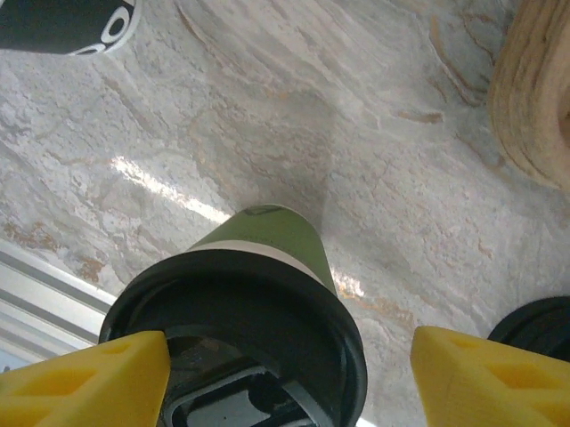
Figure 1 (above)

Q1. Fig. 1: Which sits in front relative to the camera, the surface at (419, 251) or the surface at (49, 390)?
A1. The surface at (49, 390).

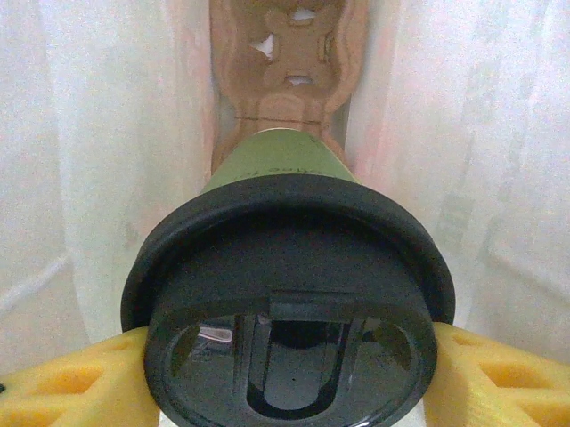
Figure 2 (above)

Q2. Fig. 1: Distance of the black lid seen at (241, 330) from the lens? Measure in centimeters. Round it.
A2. 9 cm.

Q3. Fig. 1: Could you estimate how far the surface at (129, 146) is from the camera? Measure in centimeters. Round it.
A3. 21 cm.

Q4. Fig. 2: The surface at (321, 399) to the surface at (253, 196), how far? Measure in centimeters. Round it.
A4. 5 cm.

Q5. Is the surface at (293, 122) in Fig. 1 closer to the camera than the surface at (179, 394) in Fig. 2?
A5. No.

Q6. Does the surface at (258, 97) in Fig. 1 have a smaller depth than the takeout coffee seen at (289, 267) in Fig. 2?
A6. No.

